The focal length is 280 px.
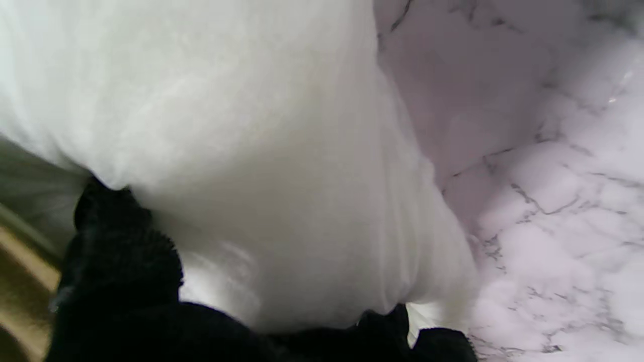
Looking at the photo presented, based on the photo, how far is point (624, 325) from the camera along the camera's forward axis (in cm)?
15.7

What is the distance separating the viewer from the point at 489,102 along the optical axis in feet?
0.356

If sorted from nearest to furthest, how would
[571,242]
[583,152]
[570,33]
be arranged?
[570,33] < [583,152] < [571,242]

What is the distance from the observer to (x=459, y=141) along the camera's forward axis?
0.121 m

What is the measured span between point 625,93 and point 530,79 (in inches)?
1.24

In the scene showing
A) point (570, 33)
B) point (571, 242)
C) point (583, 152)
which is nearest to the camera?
point (570, 33)

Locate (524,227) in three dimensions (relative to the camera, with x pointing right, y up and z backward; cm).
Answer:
(10.5, -1.8, -13.8)

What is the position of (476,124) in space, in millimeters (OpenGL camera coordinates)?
(67, 29, -115)

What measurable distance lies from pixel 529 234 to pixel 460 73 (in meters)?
0.092

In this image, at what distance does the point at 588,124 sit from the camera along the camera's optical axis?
0.103 meters

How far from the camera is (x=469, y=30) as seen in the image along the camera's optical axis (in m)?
0.097

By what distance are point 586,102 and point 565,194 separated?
0.042 meters

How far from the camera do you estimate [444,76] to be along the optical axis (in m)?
0.107

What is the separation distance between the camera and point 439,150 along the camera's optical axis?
4.97 inches

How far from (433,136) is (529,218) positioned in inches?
2.56

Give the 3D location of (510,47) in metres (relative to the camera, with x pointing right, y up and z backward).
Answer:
(0.069, 0.051, -0.096)

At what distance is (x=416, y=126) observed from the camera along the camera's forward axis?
0.122 m

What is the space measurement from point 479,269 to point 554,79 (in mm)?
109

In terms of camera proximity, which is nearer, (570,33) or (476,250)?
(570,33)

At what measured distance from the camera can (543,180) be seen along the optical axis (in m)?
0.121

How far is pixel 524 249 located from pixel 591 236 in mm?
28

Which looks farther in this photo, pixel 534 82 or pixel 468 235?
pixel 468 235

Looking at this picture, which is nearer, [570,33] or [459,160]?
[570,33]
